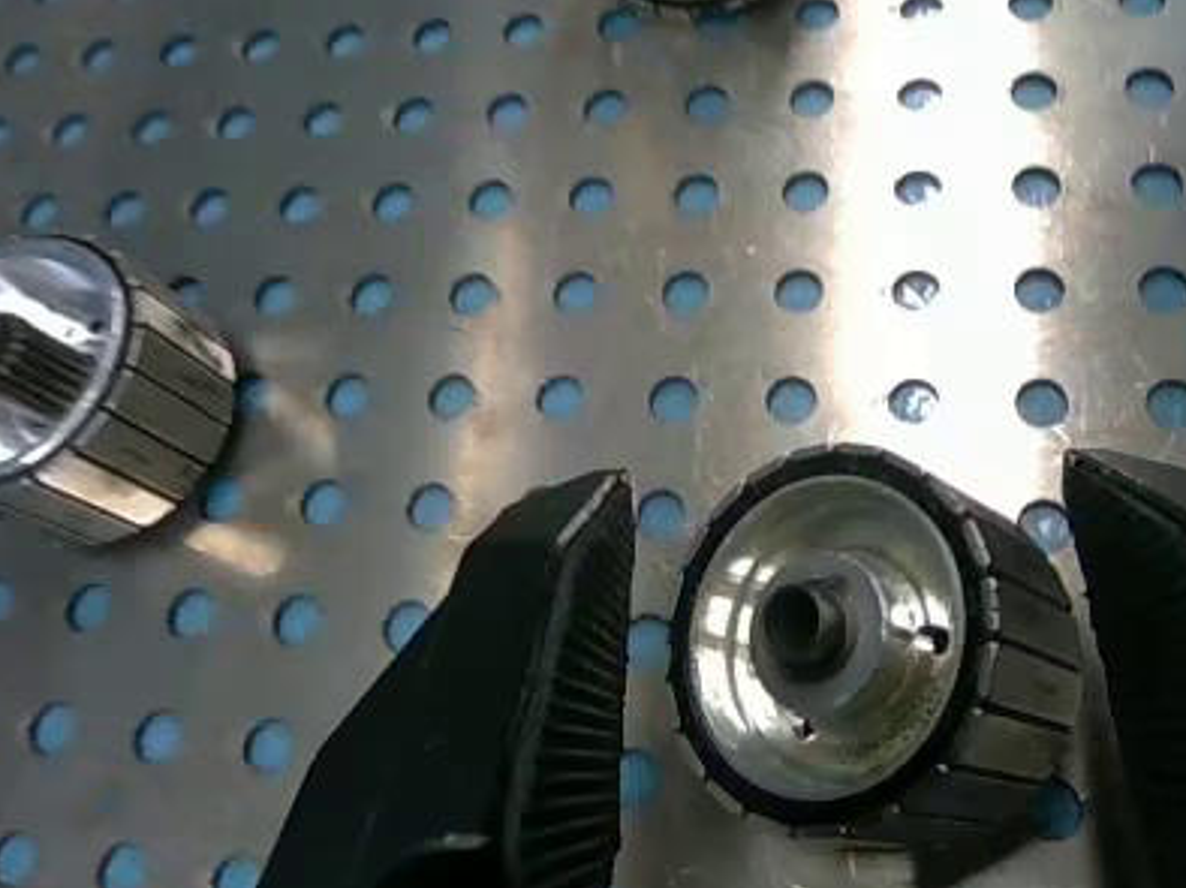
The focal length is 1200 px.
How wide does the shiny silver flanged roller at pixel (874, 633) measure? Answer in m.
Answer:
roughly 0.039 m
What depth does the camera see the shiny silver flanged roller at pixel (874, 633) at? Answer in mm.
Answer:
roughly 103 mm
